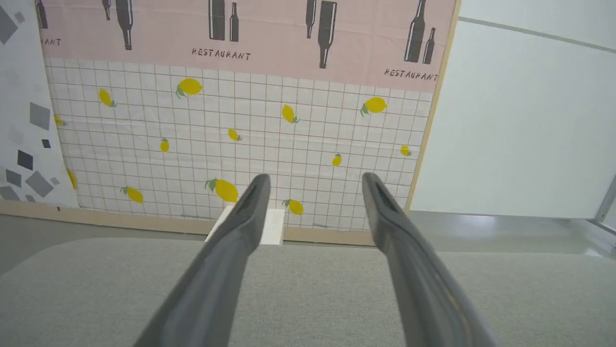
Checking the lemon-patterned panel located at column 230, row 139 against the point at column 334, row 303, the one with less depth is the point at column 334, row 303.
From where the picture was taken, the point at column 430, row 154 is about 1.044 m away.
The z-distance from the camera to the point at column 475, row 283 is 0.333 m.
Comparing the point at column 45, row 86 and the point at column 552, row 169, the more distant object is the point at column 552, row 169.
